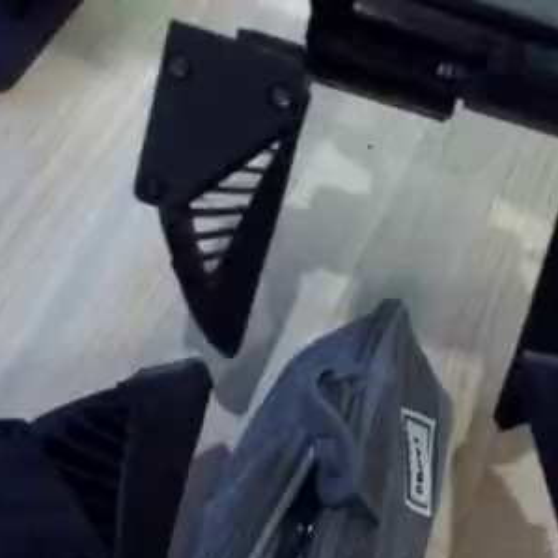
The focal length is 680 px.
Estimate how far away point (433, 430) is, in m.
0.256
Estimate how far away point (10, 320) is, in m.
0.302
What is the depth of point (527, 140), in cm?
35.8
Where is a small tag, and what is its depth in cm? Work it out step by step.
Location: (417, 422)
Edges: (418, 413), (418, 512)
Size in pixels = 512 - 413 = 99 px
Physical size ≈ 3.4 cm
Depth = focal length · physical size / size in pixels = 680 · 3.4 / 99 = 23.4 cm
